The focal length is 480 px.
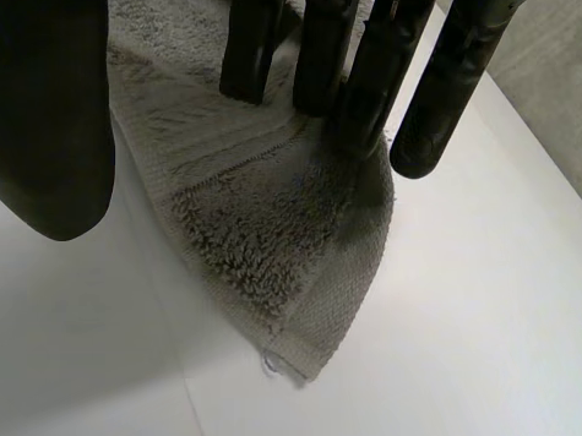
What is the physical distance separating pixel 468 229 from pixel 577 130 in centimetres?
29.6

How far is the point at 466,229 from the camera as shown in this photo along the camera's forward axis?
33.7 cm

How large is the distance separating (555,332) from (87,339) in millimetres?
301

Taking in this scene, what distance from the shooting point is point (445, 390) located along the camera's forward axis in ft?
0.80

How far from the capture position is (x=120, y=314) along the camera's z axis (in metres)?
0.16

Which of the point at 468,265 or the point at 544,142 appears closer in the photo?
the point at 468,265

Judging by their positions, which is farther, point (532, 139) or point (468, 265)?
point (532, 139)

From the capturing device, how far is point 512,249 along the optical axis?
36.2 cm

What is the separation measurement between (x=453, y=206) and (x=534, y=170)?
0.644 ft

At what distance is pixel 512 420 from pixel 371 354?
0.09 m

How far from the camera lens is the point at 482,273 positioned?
1.047ft

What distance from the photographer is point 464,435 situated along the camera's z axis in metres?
0.23

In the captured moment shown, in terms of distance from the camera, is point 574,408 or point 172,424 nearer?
point 172,424

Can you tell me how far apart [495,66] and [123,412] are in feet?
1.92

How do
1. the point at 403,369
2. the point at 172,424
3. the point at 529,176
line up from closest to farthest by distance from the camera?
the point at 172,424
the point at 403,369
the point at 529,176

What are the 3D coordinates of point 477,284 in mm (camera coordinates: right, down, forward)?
(115, 41, 309)

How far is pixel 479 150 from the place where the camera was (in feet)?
1.41

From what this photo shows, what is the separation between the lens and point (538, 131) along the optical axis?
566mm

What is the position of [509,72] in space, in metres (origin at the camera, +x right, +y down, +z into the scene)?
(0.258, -0.173, 0.582)

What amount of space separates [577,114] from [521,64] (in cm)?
8.7

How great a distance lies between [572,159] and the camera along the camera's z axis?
54.4 centimetres

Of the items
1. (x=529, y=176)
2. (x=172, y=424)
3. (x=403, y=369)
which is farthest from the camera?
(x=529, y=176)

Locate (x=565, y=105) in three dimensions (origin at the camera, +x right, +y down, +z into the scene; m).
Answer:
(0.302, -0.124, 0.546)
